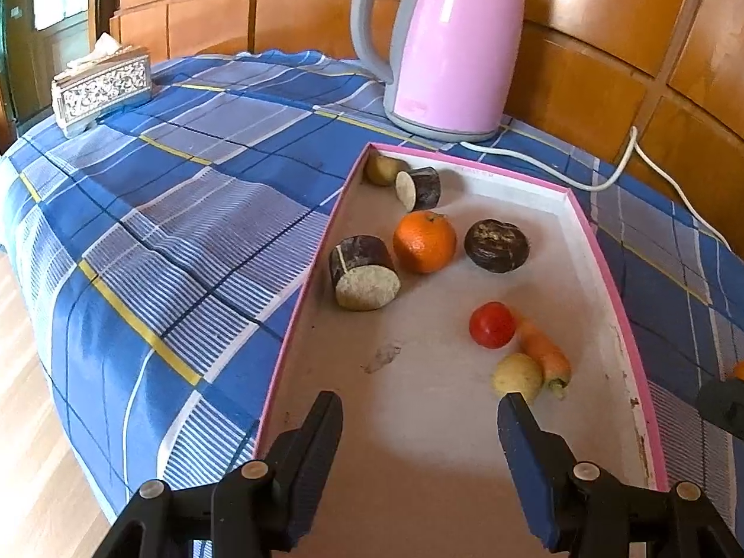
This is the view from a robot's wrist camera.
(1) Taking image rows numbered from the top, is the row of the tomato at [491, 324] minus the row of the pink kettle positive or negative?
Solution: positive
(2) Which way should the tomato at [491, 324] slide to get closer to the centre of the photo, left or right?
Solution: left
